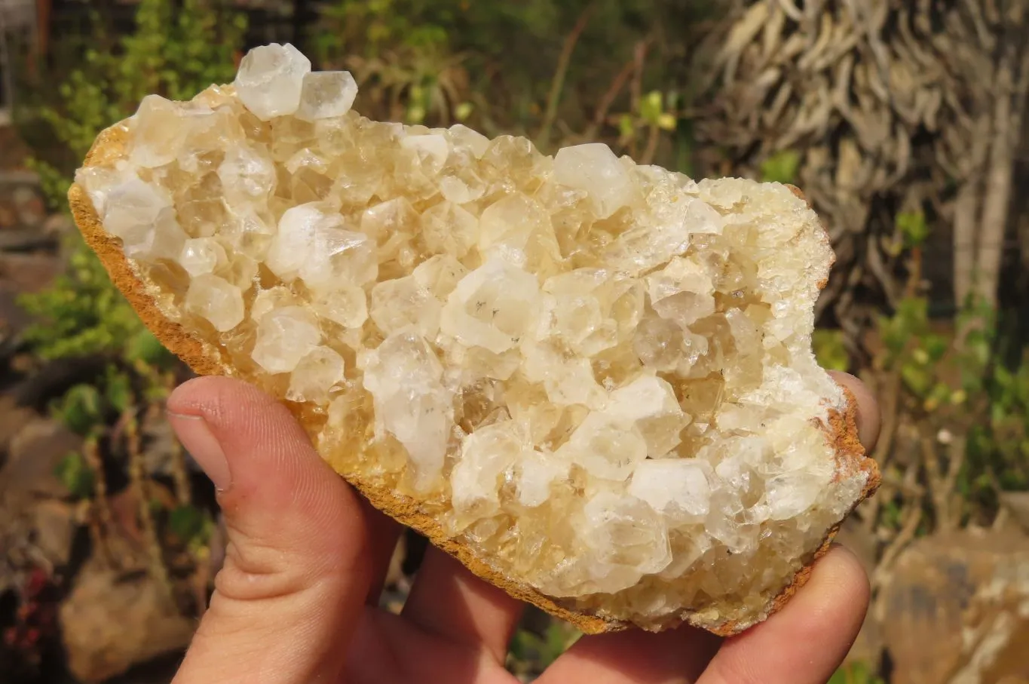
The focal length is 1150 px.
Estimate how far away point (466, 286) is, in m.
0.20
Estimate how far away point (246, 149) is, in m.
0.20
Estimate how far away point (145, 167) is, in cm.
19.7
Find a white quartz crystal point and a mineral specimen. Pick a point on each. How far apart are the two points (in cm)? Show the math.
White quartz crystal point: at (411, 402), depth ~ 19.1 cm
Mineral specimen: at (502, 335), depth ~ 19.5 cm
Gap in the image plane ~ 1.9 cm
Depth gap = 19.5 - 19.1 = 0.4 cm
Straight-line distance = sqrt(gap in the image plane**2 + depth gap**2) = sqrt(1.9**2 + 0.4**2) = 1.9 cm
